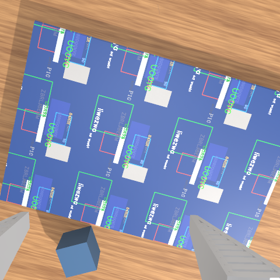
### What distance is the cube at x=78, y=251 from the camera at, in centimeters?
26.7 cm

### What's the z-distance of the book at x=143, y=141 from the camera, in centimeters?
25.8 cm

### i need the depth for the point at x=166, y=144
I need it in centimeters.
25.9 cm

